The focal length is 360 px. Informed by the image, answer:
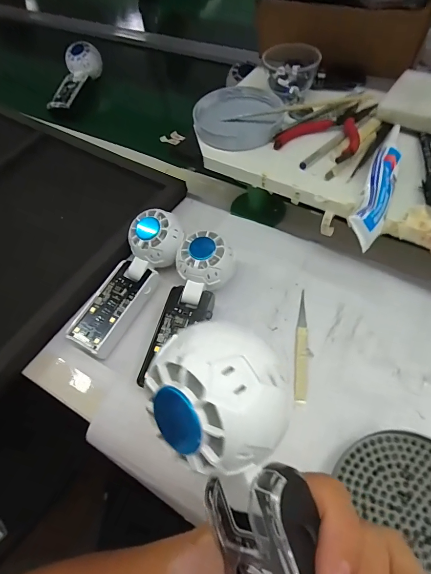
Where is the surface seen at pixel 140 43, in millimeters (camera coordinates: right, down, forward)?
(-259, -837, 1220)

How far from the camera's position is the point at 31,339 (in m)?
0.363

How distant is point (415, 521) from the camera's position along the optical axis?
26.4 centimetres

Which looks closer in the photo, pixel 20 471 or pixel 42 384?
pixel 42 384

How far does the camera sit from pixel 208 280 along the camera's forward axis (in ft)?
1.182

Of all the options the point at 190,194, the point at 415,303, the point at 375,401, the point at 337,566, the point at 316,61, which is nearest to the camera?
the point at 337,566

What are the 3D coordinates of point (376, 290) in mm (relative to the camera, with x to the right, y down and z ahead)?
(170, 3, 374)

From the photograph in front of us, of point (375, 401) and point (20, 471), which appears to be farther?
point (20, 471)

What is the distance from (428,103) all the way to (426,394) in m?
0.285

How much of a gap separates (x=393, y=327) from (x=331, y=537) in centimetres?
25.5

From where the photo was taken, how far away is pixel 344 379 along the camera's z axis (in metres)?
0.331

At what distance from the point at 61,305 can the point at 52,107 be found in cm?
43.7

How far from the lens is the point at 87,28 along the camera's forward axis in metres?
1.101

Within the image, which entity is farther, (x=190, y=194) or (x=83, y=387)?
(x=190, y=194)

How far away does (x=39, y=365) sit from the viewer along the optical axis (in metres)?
0.375

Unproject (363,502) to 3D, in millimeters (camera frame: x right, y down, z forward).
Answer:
(114, 166, 273)

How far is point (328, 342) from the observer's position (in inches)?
13.76

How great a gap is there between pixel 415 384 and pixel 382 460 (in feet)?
0.254

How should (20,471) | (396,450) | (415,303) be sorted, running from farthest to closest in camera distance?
(20,471)
(415,303)
(396,450)

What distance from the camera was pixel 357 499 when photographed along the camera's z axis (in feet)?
0.899

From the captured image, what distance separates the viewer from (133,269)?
1.296ft

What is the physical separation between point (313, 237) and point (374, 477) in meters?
0.250

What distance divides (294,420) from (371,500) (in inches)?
3.09
